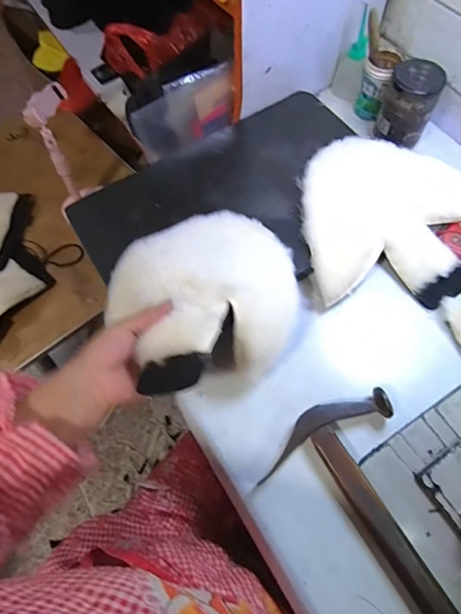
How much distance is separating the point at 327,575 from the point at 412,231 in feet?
1.251

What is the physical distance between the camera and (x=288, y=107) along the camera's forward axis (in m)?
0.588

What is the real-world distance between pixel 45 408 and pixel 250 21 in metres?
0.478

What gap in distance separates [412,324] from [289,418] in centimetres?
18.3

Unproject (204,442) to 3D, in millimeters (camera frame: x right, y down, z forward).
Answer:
(-28, 146, 429)

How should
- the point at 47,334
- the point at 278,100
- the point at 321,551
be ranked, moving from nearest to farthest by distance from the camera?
the point at 321,551 < the point at 278,100 < the point at 47,334

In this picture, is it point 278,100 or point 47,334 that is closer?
point 278,100

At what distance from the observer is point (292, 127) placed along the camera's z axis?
577 mm

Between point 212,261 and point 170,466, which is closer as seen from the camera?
point 212,261

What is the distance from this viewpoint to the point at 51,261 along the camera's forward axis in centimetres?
79.4

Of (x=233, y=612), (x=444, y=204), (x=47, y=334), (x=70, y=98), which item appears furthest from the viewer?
(x=70, y=98)

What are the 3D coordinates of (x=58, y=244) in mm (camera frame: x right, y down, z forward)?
(-355, -130, 828)

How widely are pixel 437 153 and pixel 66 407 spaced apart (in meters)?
0.582

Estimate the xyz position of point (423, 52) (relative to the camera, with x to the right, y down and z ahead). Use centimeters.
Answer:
(27.7, -36.5, 57.5)

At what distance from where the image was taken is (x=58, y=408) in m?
0.328

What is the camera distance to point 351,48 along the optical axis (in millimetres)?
565

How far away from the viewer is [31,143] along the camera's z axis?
0.976 meters

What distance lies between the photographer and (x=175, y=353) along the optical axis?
1.115 feet

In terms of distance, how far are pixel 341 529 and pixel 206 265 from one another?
11.42 inches

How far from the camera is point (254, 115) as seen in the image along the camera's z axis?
0.590m

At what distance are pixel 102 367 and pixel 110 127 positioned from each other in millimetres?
867

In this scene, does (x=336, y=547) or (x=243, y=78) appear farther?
(x=243, y=78)

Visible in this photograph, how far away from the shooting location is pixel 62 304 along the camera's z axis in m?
0.750
